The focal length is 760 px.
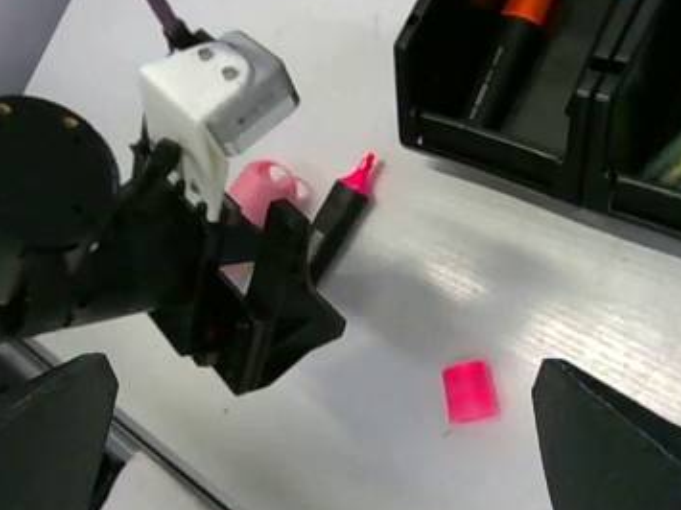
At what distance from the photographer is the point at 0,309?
29.7 centimetres

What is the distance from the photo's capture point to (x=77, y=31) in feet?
2.371

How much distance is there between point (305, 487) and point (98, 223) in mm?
256

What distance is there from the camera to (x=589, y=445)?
0.373 feet

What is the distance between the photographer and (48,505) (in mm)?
118

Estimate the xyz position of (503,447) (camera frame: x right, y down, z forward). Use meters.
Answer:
(0.088, 0.104, 0.402)

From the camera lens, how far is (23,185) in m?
0.250

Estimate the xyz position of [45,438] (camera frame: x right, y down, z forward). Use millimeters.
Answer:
(-46, 29, 116)

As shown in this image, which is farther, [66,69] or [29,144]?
[66,69]

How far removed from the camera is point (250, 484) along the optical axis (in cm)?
48.0

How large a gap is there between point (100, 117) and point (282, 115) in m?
0.398

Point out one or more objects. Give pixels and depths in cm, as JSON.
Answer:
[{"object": "tray", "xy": [495, 142], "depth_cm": 40.7}]

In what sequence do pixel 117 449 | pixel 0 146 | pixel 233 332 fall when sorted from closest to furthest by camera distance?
pixel 0 146 → pixel 233 332 → pixel 117 449

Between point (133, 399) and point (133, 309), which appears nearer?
point (133, 309)

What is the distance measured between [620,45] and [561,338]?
15.2 centimetres

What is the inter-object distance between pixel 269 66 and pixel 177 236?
8.9cm

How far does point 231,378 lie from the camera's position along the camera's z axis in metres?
0.371

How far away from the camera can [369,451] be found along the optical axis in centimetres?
44.3
